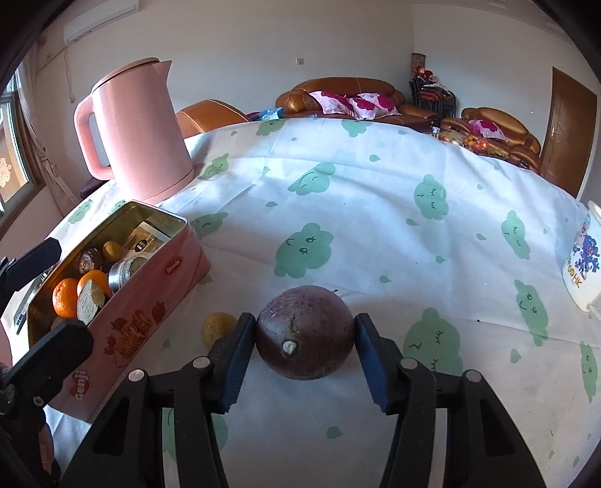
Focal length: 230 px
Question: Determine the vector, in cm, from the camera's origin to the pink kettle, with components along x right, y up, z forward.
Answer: (-24.7, 17.3, 21.5)

